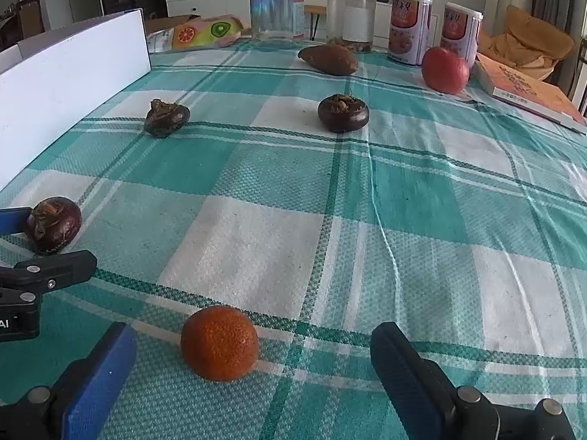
**Question:** Determine whether the small round orange mandarin at 220,342 is narrower than 5 cm.
**Answer:** yes

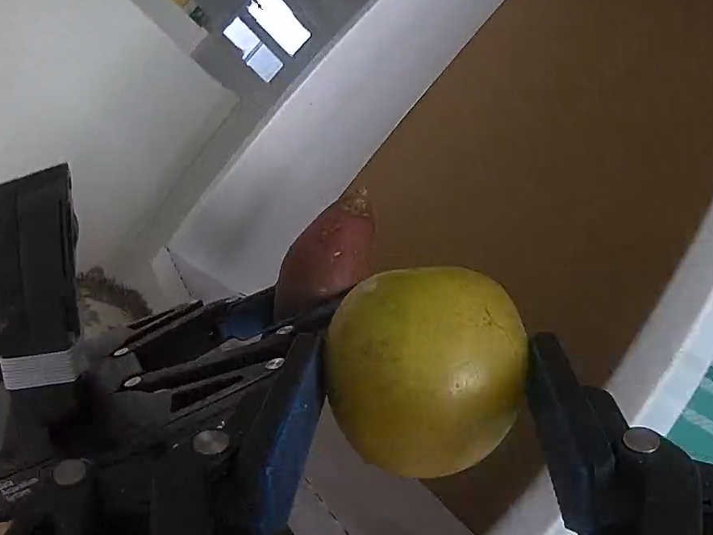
**Question:** Determine whether the yellow-green fruit at 428,370 is narrower than 3.2 cm.
**Answer:** no

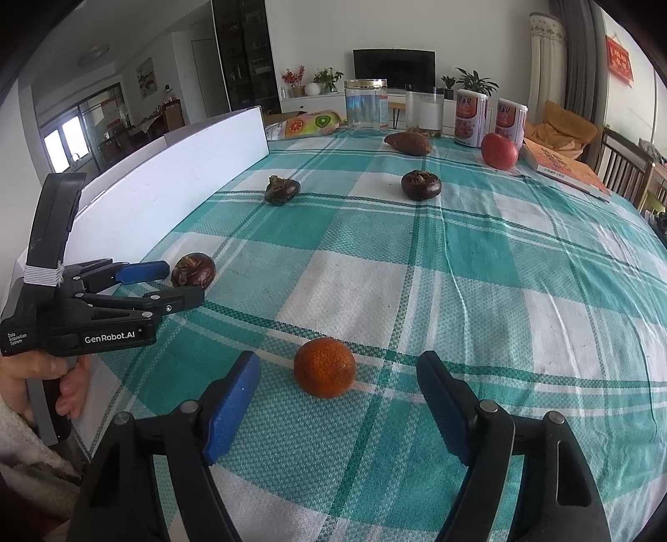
**Question:** Determine whether the small orange tangerine at 325,367 is narrower than 2 cm.
**Answer:** no

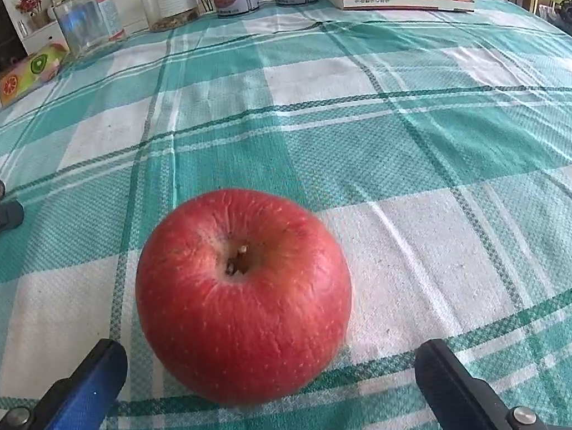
**Question:** Determine whether the red apple at 243,301 is narrower than 3 cm.
**Answer:** no

